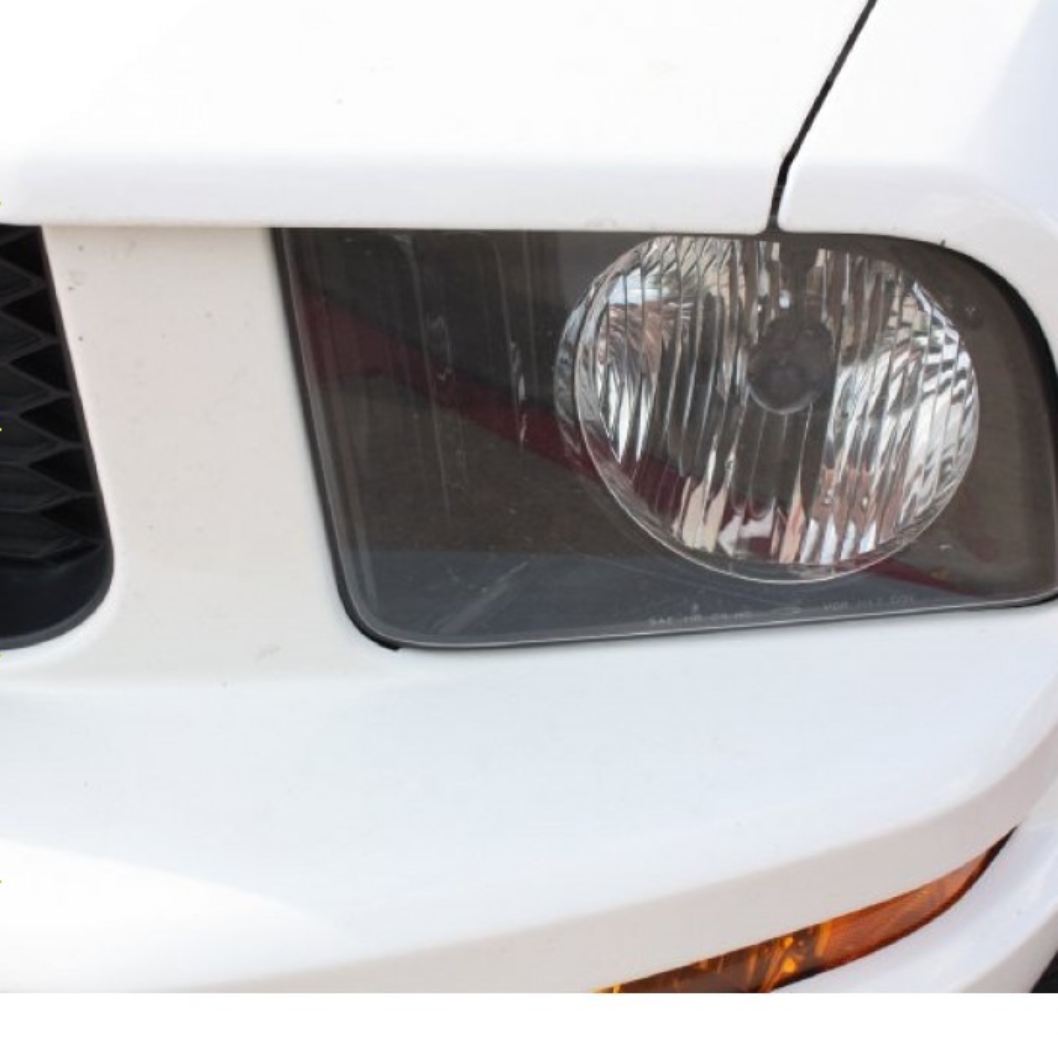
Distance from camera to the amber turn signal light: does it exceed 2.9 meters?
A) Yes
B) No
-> B) No
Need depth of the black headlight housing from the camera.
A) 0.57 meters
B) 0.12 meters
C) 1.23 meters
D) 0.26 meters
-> C) 1.23 meters
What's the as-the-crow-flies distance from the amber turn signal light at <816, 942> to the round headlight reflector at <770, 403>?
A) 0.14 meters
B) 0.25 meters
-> B) 0.25 meters
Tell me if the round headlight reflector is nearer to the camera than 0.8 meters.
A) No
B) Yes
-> A) No
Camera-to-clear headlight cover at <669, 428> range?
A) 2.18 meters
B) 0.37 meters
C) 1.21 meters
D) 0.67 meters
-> C) 1.21 meters
